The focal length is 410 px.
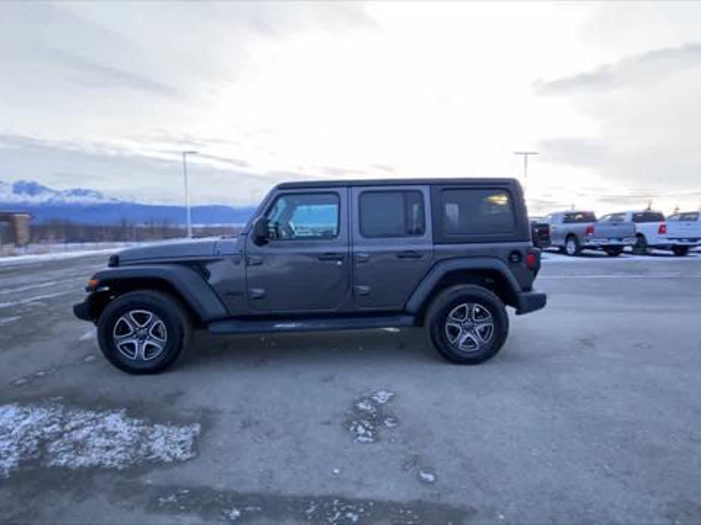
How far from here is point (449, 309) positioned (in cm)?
456

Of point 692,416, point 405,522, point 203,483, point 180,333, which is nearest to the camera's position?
point 405,522

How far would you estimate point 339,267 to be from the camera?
454 centimetres

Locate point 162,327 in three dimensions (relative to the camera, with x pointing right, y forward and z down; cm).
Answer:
(-200, 448, 70)

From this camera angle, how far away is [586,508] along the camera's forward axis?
7.65ft

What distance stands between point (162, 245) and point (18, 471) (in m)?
2.52

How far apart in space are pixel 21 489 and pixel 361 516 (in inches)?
85.6

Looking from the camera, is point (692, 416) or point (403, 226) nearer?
point (692, 416)

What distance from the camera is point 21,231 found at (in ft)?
146

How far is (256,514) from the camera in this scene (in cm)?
238

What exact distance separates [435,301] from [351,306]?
3.14ft

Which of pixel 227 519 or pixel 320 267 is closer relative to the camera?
pixel 227 519

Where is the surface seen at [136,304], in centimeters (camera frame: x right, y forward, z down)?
(-225, 443, 44)

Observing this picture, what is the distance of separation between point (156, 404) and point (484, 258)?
11.9 feet

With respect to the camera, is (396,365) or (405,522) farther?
(396,365)

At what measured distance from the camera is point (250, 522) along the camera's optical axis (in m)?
2.31

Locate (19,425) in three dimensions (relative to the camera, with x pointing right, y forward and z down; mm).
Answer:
(-2705, 3470, 1338)

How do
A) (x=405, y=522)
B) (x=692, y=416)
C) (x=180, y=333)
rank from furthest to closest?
(x=180, y=333)
(x=692, y=416)
(x=405, y=522)

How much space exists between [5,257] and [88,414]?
26.4 m

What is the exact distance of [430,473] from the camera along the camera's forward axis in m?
2.69

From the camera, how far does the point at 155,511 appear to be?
7.99 ft

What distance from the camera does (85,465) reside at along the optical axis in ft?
9.53

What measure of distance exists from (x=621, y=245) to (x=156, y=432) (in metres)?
18.8
